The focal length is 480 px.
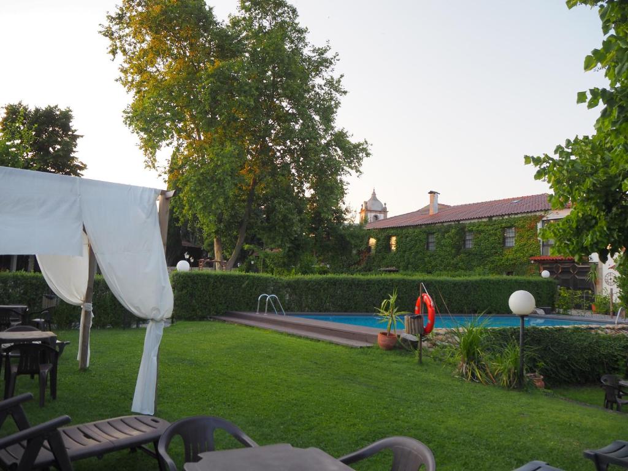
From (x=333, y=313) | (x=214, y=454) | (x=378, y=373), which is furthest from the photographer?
(x=333, y=313)

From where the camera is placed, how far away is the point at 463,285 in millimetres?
20484

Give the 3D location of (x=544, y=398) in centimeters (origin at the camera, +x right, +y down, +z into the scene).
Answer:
(342, 242, 714)

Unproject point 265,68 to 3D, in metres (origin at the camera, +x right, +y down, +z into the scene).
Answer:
(-2.19, -7.57, 21.92)

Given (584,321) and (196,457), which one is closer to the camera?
(196,457)

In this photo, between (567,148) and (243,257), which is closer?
(567,148)

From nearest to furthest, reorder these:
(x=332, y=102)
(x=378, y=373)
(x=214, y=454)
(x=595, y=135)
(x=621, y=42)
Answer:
(x=214, y=454)
(x=621, y=42)
(x=595, y=135)
(x=378, y=373)
(x=332, y=102)

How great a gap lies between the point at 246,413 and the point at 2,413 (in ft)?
8.65

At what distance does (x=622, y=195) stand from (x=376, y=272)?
85.6 ft

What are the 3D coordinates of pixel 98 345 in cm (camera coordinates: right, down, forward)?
(-421, 215, 941)

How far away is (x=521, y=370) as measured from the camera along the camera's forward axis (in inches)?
302

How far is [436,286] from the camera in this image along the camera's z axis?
19859 millimetres

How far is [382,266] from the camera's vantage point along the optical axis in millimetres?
34062

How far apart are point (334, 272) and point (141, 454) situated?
26571 millimetres

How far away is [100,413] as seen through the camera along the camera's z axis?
518cm

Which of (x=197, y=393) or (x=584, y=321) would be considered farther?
(x=584, y=321)

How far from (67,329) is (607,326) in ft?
44.4

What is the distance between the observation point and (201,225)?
26.5m

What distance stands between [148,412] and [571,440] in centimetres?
449

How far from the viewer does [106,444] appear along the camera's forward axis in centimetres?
337

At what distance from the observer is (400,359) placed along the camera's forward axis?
360 inches

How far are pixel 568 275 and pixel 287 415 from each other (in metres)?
24.3

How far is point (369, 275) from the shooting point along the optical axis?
65.6 feet
